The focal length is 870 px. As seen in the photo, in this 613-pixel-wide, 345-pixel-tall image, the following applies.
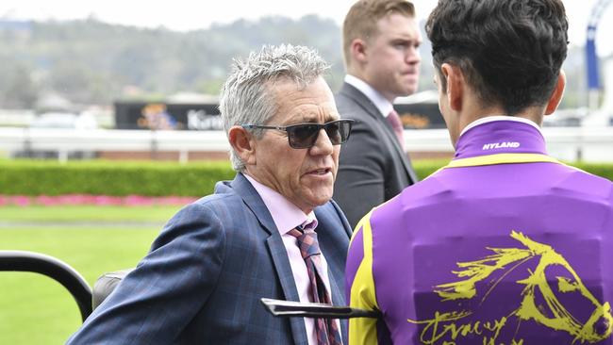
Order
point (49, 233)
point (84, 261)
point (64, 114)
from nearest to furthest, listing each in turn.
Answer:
point (84, 261) → point (49, 233) → point (64, 114)

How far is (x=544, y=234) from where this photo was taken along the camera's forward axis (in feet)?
4.64

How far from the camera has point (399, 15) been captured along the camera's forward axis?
393 cm

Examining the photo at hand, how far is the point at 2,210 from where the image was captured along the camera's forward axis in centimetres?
1430

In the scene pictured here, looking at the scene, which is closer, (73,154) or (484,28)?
(484,28)

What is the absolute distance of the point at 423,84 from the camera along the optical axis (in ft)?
166

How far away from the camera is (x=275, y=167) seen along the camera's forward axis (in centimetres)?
212

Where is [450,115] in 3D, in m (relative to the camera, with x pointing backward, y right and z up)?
(-1.59, 0.26, 0.10)

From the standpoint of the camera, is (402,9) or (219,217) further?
(402,9)

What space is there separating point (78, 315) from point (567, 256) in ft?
19.9

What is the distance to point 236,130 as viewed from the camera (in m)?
2.14

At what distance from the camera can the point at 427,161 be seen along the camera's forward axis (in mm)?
15734

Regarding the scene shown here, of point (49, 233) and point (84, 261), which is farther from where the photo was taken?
point (49, 233)

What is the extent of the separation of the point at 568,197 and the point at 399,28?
2.55m

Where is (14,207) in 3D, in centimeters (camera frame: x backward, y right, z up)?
(-1482, -496, -60)

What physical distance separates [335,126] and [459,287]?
2.77ft

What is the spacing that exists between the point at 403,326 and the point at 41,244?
962cm

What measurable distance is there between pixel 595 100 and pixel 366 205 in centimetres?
3087

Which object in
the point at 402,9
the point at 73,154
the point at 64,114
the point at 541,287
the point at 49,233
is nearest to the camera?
the point at 541,287

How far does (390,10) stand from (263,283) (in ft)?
7.36

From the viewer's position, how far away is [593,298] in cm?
140

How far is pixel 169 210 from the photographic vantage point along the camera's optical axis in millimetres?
14188

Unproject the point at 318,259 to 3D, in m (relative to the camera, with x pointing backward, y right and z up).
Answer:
(-2.08, 0.03, -0.21)
